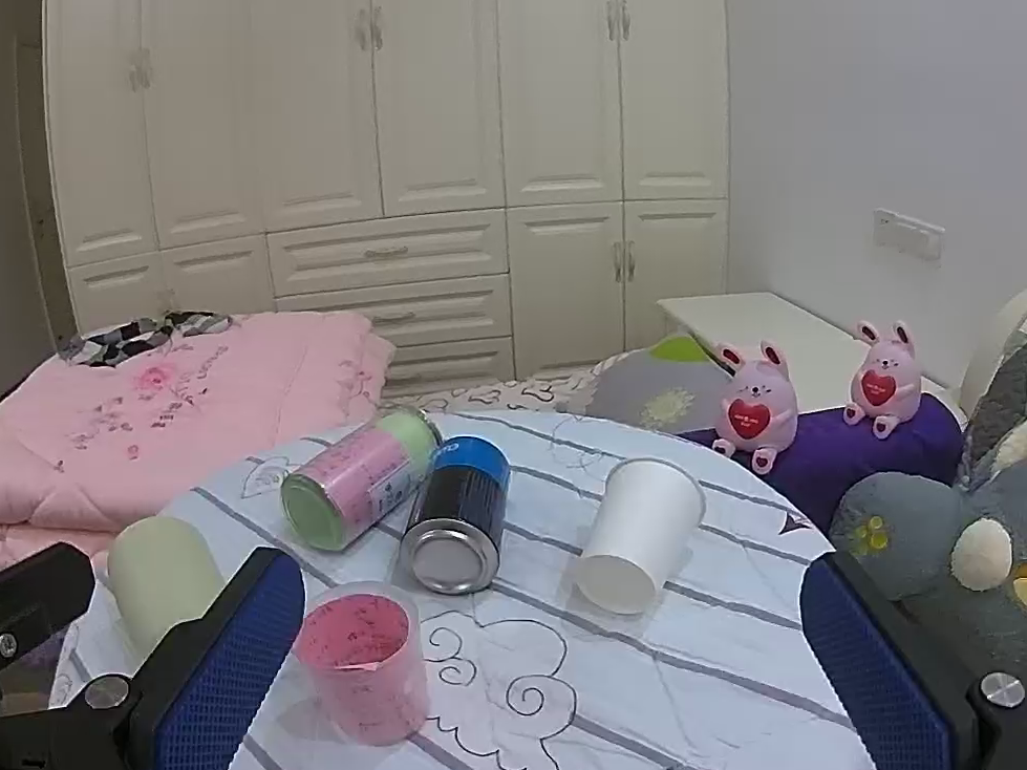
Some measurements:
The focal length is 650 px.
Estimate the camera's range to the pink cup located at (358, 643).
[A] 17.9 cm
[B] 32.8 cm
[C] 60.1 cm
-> [B] 32.8 cm
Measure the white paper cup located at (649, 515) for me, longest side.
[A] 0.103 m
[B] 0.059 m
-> [A] 0.103 m
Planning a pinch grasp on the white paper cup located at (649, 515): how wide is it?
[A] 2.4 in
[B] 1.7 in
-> [A] 2.4 in
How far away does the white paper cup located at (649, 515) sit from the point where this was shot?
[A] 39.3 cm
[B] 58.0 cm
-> [A] 39.3 cm
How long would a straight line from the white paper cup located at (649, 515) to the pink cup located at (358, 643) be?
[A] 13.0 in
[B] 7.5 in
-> [B] 7.5 in
